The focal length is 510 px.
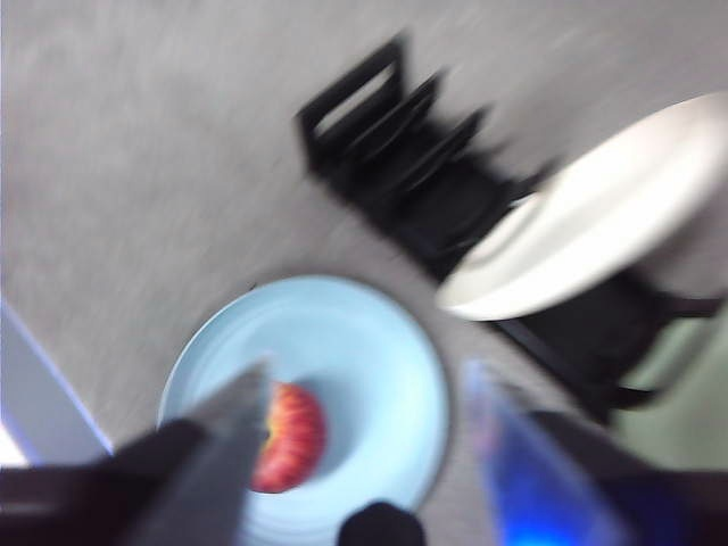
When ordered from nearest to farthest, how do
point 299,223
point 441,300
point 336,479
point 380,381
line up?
point 336,479 → point 380,381 → point 441,300 → point 299,223

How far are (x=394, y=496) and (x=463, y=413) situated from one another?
0.079m

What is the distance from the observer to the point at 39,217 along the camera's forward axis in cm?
45.2

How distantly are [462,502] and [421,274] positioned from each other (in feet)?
0.573

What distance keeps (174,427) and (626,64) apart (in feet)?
1.867

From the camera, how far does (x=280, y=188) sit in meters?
0.463

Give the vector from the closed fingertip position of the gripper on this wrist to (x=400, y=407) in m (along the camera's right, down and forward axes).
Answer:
(0.021, 0.076, 0.248)

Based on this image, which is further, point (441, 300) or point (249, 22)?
point (249, 22)

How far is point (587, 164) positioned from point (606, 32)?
342 mm

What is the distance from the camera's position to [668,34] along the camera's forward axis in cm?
53.6

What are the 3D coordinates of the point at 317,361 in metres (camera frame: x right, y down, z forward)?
(-0.043, 0.070, 0.397)

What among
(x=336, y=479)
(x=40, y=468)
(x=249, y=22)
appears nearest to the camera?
(x=40, y=468)

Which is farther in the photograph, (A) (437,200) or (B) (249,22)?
(B) (249,22)

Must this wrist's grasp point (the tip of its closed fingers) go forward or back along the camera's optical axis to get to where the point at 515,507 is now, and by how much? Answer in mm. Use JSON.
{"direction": "back", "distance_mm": 31}

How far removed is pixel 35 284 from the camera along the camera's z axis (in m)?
0.426

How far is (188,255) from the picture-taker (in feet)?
1.432

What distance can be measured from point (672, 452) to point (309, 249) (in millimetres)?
300

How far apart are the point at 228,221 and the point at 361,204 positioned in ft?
0.386

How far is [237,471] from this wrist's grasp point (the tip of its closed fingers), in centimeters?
4.3

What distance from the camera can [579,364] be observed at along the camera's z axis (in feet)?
1.273

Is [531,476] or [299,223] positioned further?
[299,223]

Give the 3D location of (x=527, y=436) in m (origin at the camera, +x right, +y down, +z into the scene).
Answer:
(0.029, 0.031, 0.096)

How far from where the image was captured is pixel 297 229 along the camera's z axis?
0.446 m

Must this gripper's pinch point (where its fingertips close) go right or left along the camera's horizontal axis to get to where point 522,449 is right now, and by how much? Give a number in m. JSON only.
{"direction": "right", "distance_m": 0.029}

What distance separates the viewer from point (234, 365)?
0.395 meters

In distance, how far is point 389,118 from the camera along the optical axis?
15.67 inches

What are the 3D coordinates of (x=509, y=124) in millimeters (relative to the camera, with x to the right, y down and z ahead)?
(129, -140, 489)
